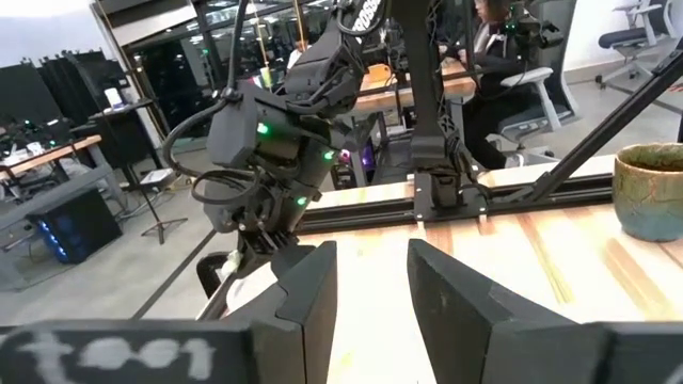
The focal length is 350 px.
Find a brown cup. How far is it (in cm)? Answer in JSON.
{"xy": [651, 192], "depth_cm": 42.5}
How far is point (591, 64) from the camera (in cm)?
393.9
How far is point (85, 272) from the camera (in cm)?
260.8
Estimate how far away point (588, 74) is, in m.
3.98
